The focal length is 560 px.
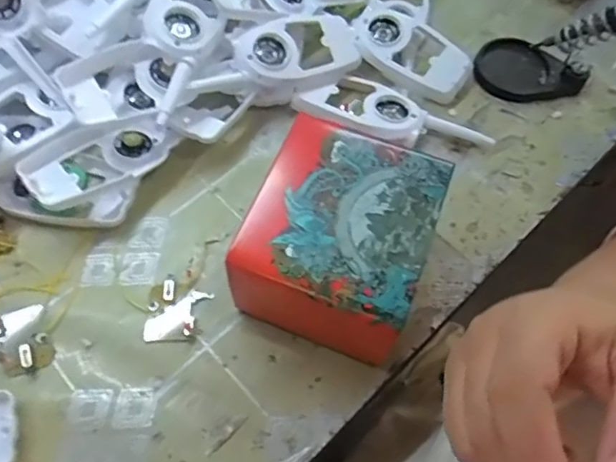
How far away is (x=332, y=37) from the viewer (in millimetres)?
465

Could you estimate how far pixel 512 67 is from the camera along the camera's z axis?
0.510 m

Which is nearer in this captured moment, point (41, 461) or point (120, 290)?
point (41, 461)

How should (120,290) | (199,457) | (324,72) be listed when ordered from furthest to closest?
(324,72)
(120,290)
(199,457)

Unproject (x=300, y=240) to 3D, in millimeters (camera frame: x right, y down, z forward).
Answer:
(-4, 5, 323)

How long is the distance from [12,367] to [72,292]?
0.202ft

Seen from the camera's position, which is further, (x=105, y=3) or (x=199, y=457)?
(x=105, y=3)

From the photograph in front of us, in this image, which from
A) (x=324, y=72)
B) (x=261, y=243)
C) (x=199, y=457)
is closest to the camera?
(x=261, y=243)

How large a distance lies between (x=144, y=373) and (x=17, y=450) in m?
0.088

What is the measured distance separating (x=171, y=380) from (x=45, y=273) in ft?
0.414

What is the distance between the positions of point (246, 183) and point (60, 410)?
0.208 m

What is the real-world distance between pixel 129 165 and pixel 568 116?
1.223ft

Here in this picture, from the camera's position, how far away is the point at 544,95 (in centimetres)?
49.1

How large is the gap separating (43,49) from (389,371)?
36.1cm

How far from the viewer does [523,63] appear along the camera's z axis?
513 millimetres

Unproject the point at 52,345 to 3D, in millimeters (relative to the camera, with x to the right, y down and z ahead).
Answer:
(-176, 78, 382)

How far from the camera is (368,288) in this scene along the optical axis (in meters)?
0.311

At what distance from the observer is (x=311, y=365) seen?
1.256 ft

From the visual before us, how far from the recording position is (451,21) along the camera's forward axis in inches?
20.63

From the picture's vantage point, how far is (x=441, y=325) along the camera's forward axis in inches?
15.62

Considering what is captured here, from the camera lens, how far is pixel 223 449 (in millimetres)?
357

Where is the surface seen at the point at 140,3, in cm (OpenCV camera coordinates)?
(-13.6, -18.5, 44.1)

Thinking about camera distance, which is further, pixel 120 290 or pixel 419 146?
pixel 419 146
